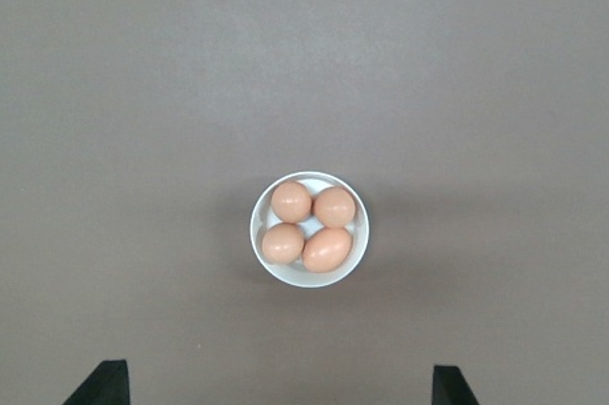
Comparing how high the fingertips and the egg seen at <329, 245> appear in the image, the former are lower.
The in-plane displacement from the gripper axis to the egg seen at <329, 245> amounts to 25 mm to the right and 39 mm down.
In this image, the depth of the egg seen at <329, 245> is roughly 514 mm.
